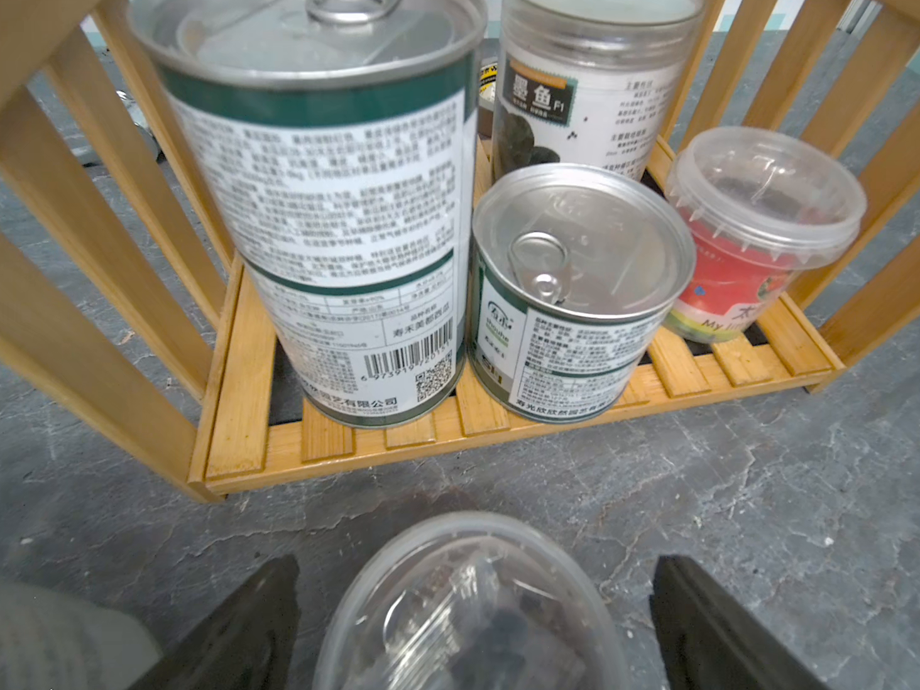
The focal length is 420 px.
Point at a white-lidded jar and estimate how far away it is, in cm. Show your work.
Location: (788, 191)
Edges: (764, 130), (766, 307)
Size in pixels = √((766 − 764)² + (307 − 130)²) = 177 px
Physical size ≈ 7.1 cm
Distance from the camera = focal length × physical size / size in pixels = 420 × 7.1 / 177 = 16.8 cm
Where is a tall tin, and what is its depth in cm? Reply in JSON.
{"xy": [319, 81], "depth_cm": 7.2}
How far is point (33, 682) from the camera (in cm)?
9.3
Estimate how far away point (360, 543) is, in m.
0.16
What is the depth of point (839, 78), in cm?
18.5
